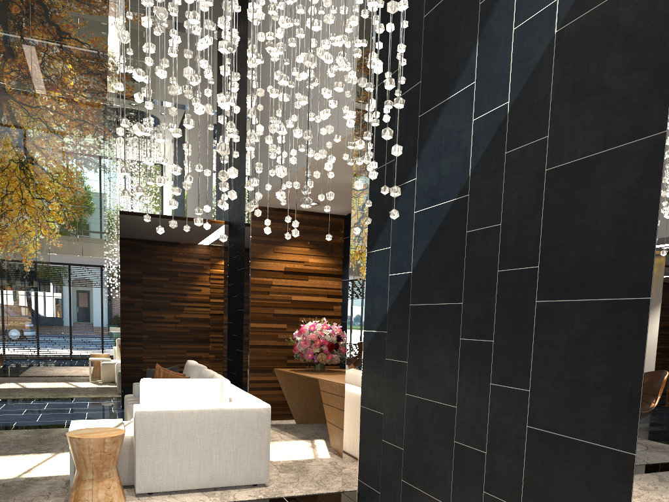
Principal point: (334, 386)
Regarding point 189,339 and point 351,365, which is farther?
point 189,339

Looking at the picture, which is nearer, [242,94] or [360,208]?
[360,208]

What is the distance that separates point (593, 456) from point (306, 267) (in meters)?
5.82

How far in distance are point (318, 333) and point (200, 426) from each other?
2717mm

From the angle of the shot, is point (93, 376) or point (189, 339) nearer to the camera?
point (93, 376)

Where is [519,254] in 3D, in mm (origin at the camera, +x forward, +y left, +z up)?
(2580, -845, 603)

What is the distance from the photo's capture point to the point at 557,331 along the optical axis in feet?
7.77

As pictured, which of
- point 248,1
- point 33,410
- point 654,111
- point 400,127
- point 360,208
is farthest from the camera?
point 33,410

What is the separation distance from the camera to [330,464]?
538cm

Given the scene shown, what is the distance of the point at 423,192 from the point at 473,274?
0.74 metres

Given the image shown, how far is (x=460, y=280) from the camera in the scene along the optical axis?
2999 mm

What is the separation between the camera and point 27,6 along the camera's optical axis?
640 centimetres

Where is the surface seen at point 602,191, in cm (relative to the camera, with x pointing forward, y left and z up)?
(215, -102, 74)

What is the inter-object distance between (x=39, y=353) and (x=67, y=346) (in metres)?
0.36

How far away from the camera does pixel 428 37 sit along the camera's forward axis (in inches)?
128

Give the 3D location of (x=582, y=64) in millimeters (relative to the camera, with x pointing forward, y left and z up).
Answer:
(2227, -980, 1273)

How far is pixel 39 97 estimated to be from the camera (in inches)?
258

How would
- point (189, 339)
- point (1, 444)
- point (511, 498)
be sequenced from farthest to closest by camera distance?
point (189, 339) > point (1, 444) > point (511, 498)

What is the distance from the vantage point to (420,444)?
11.2ft

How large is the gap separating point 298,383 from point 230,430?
9.74 ft

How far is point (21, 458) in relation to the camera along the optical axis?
5.21 meters

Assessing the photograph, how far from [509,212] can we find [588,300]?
0.66m

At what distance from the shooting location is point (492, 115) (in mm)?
2739
